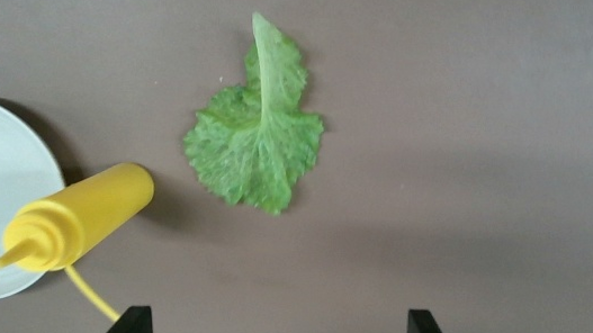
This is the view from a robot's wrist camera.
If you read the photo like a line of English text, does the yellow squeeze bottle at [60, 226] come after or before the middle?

before

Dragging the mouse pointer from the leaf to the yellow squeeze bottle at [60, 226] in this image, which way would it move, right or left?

left

